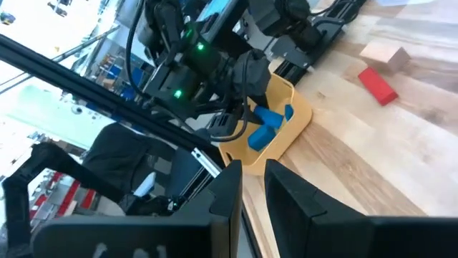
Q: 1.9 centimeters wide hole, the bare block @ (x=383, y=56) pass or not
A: No.
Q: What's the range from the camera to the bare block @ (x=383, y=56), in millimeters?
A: 357 millimeters.
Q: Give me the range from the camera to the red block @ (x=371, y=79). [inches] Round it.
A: 15 inches.
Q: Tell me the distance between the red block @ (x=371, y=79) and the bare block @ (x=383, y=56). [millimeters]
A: 38 millimeters.
